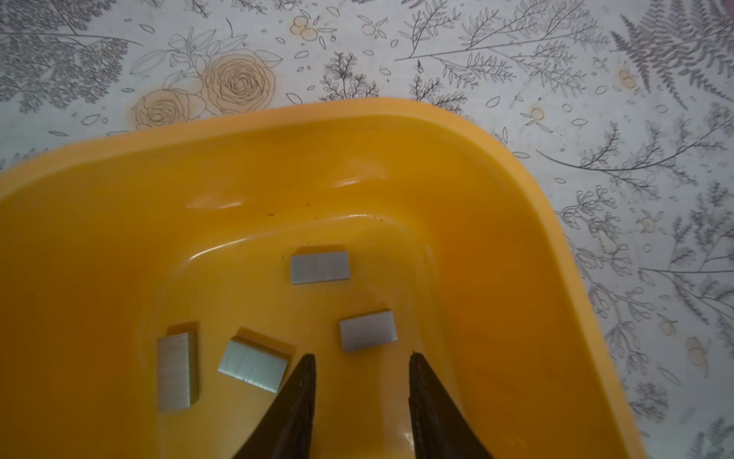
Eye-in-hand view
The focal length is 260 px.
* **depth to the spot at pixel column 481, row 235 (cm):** 9.3
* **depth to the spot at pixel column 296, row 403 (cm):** 7.0
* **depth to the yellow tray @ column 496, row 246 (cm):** 8.9
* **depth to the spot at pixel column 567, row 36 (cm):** 17.8
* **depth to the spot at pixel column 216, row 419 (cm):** 10.5
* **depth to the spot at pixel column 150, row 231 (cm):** 9.1
